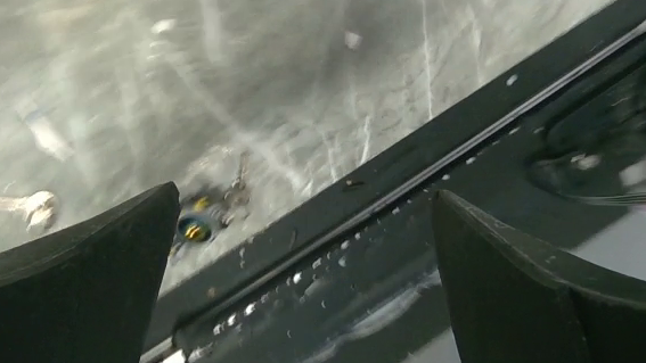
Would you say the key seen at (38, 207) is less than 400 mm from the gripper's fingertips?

yes

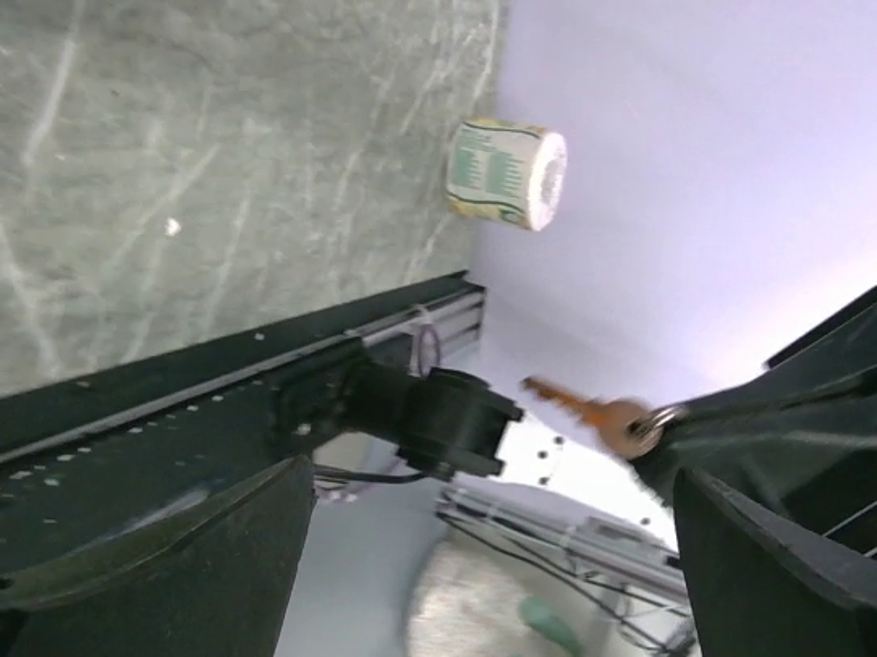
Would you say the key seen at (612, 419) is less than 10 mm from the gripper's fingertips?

no

